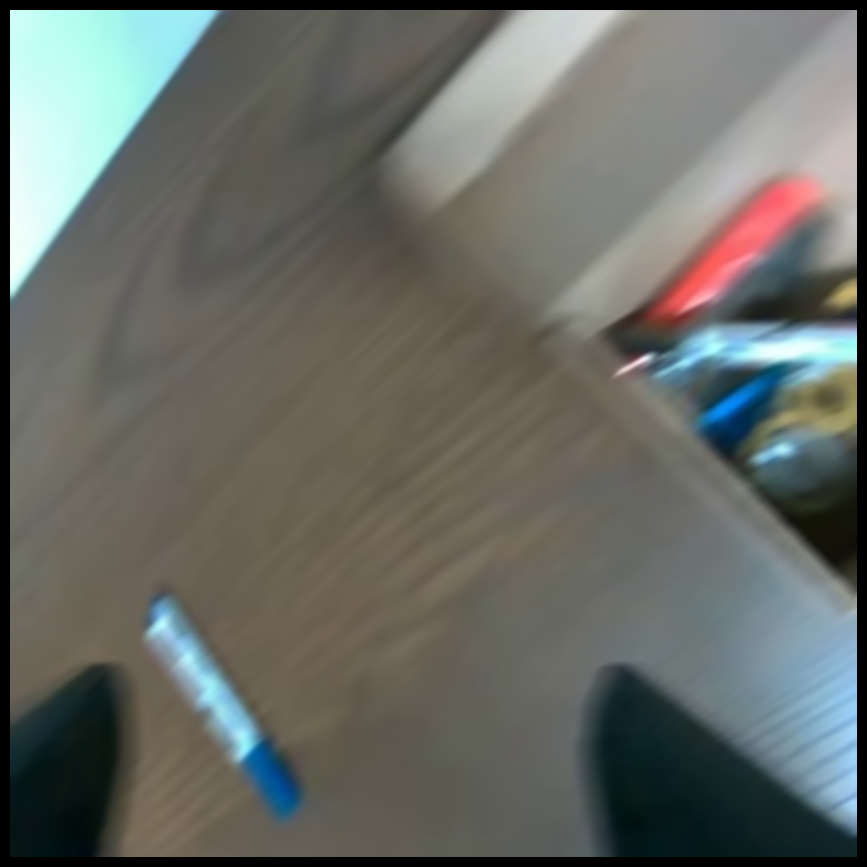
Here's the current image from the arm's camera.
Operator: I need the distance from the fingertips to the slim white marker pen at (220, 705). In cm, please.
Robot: 36.4
